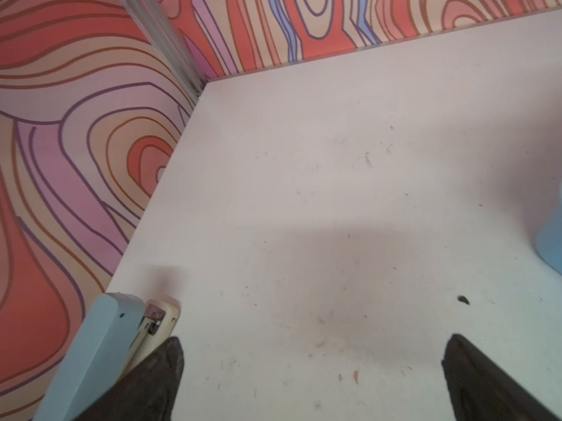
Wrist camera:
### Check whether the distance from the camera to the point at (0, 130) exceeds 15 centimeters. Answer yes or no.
Yes

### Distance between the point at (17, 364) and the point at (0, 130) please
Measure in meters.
0.24 meters

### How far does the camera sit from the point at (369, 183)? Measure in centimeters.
27 centimeters

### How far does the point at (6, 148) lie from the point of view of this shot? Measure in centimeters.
32 centimeters

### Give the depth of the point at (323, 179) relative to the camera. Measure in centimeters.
30 centimeters

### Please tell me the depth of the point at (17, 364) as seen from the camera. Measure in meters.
0.33 meters

